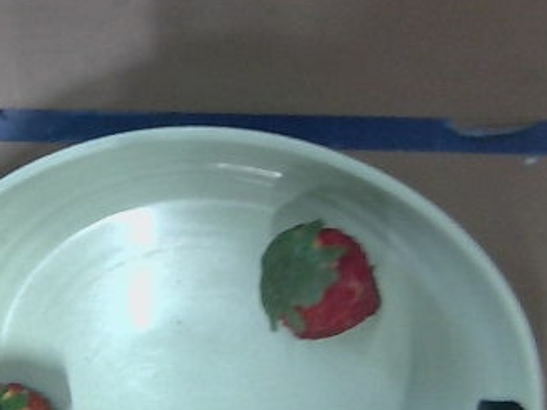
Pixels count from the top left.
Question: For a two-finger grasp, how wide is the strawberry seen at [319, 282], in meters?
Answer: 0.030

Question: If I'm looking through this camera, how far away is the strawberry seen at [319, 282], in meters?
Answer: 0.203

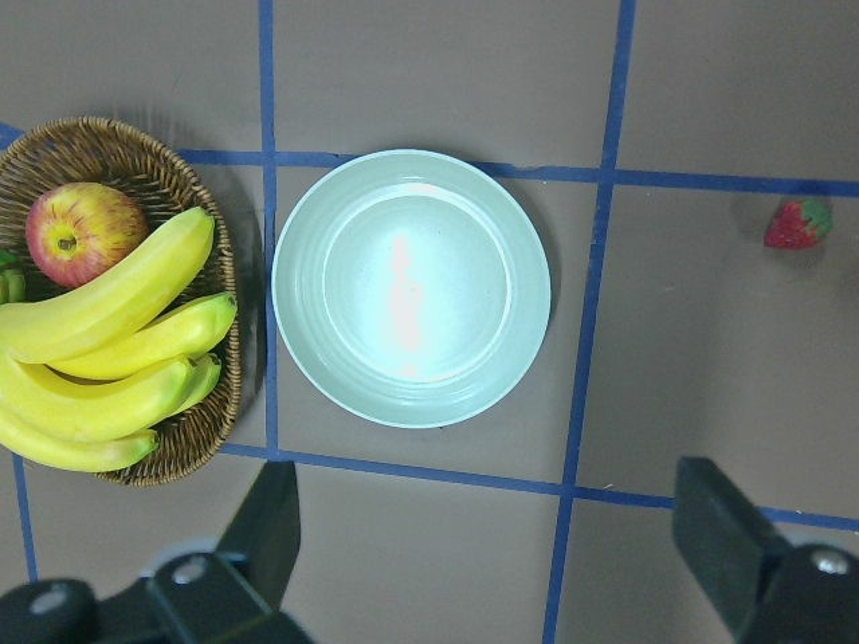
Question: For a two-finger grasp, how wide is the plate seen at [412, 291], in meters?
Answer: 0.194

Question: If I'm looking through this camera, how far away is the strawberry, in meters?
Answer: 0.381

